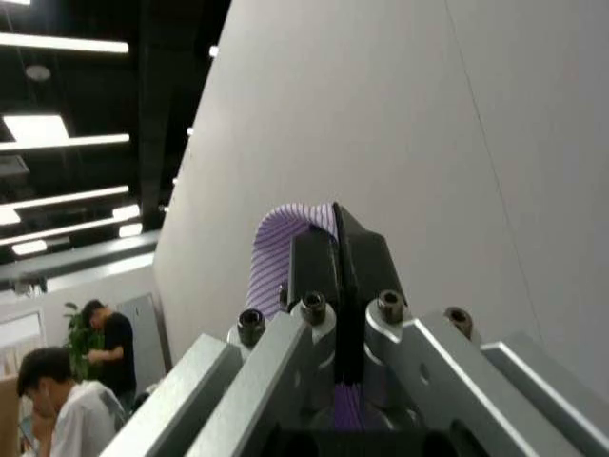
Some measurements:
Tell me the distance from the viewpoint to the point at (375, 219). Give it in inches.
29.5

